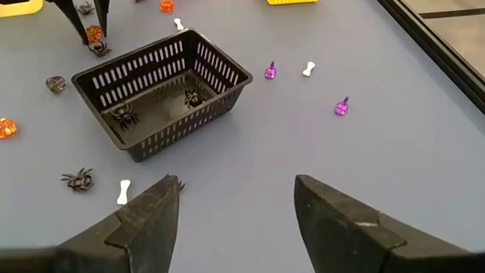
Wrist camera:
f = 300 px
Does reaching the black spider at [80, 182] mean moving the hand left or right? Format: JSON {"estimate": "left"}
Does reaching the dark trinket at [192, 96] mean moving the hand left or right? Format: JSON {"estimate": "left"}
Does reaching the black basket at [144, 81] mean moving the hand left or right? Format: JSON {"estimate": "left"}
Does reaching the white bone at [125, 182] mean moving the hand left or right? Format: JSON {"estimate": "left"}
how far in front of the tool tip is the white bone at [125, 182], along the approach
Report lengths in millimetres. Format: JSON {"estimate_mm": 161}
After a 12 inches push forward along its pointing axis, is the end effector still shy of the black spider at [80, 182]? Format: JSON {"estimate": false}
